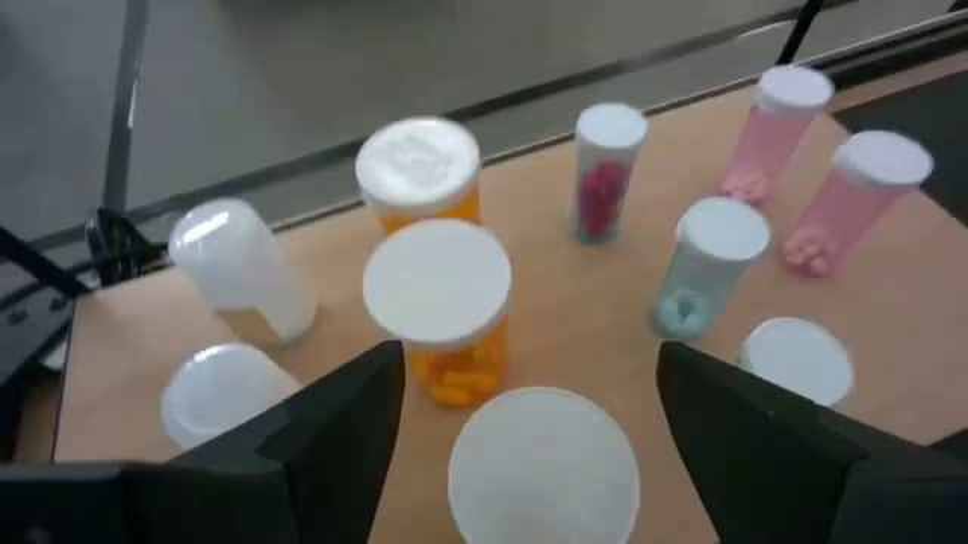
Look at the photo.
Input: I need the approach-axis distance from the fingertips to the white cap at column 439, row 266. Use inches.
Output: 1.7 in
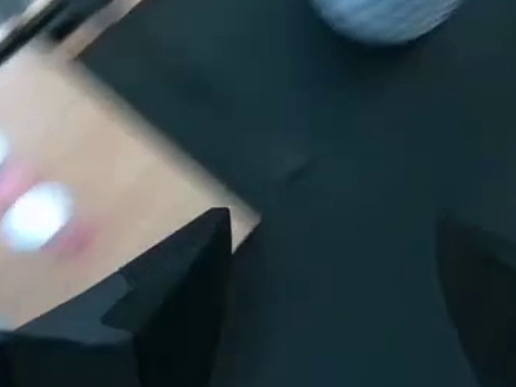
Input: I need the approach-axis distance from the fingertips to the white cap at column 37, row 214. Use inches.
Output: 6.7 in
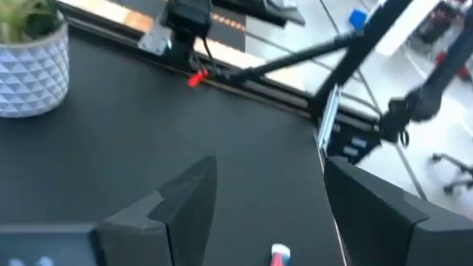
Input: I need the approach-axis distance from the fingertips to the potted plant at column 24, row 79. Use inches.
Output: 9.4 in
